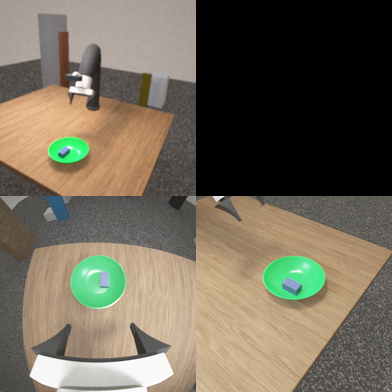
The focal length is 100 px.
Question: Which is the more distant of the block at pixel (104, 279) and pixel (60, 275)?
A. pixel (60, 275)
B. the block at pixel (104, 279)
Answer: A. pixel (60, 275)

Question: What's the depth to pixel (99, 357)?
A. 6.6cm
B. 3.1cm
C. 14.2cm
D. 30.4cm
Answer: D. 30.4cm

Question: Tell me how far into the scene the bowl at pixel (90, 282) sits, measured from the camera.
A. 63.1cm
B. 117.6cm
C. 33.9cm
D. 18.2cm
Answer: C. 33.9cm

Question: Not the pixel distance, the real one: how far is the block at pixel (104, 279) from the bowl at pixel (90, 282)?
A. 5.5cm
B. 2.7cm
Answer: A. 5.5cm

Question: Pixel (44, 300) — depth?
A. 34.9cm
B. 20.8cm
Answer: A. 34.9cm

Question: In this picture, how far from the camera is pixel (142, 328)?
A. 30.7cm
B. 53.3cm
Answer: A. 30.7cm

Question: Is pixel (118, 306) less than 50cm out from the lens?
A. No
B. Yes
Answer: B. Yes

